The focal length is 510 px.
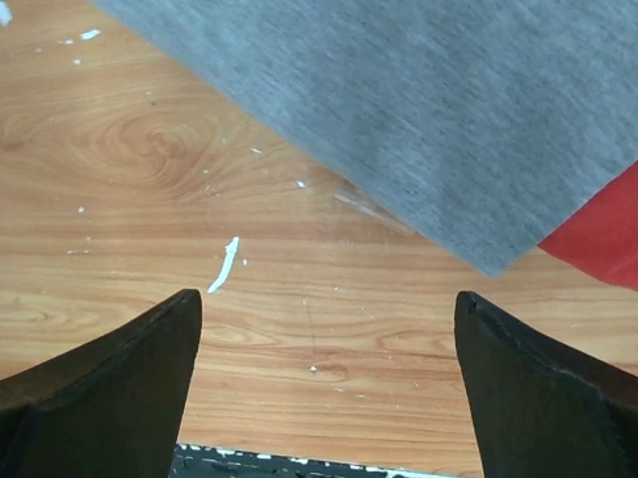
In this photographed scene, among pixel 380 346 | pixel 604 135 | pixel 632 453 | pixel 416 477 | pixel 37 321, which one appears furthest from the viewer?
pixel 37 321

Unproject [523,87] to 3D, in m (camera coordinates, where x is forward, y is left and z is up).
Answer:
(0.133, -0.054, 0.040)

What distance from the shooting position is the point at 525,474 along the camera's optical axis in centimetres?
9.5

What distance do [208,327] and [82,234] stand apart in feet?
0.24

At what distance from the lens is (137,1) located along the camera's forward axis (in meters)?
0.16

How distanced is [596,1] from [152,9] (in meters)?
0.12

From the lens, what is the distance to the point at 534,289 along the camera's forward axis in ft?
0.62

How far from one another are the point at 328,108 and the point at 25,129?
0.15m

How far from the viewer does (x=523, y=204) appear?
14.7 centimetres

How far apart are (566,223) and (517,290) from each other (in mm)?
50

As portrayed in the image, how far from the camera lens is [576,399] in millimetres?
75

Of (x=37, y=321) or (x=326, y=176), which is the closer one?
(x=326, y=176)

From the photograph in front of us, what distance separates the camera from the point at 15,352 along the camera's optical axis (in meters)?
0.29

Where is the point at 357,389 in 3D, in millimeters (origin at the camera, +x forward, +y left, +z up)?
(232, -18, -68)

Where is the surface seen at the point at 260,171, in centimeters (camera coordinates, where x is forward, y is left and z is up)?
(20.1, 2.3, 2.7)

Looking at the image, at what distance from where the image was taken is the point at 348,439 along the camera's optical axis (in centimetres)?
24.7

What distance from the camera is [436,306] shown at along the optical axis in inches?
8.01

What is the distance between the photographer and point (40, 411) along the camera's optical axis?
0.07 meters

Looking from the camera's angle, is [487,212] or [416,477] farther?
[416,477]

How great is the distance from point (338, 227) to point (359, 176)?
4.3cm

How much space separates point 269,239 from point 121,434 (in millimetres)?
125

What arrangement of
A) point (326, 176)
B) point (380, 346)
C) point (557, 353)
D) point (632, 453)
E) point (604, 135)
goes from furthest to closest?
1. point (380, 346)
2. point (326, 176)
3. point (604, 135)
4. point (557, 353)
5. point (632, 453)

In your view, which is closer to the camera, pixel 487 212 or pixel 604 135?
pixel 604 135
